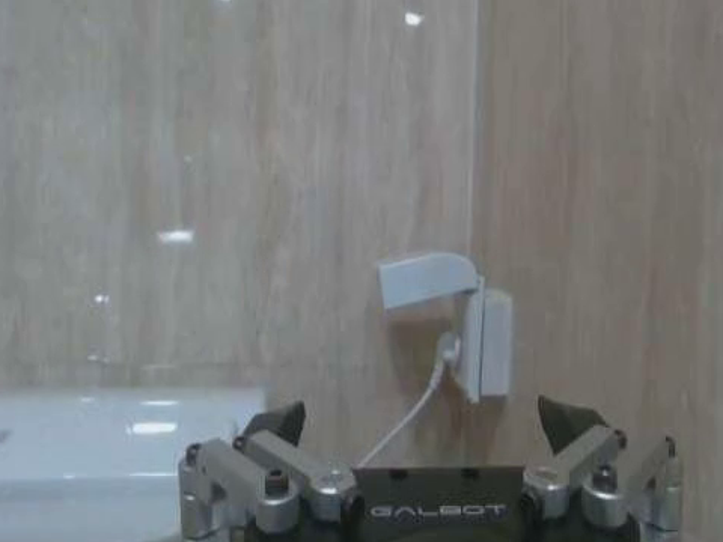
3D distance between pixel (65, 54) and pixel (208, 247) (centimetres): 20
pixel (256, 181) range from camera (centimetres): 54
pixel (265, 252) depth estimate (centimetres): 57
spatial distance pixel (118, 71) to pixel (342, 231) (centimetres): 26
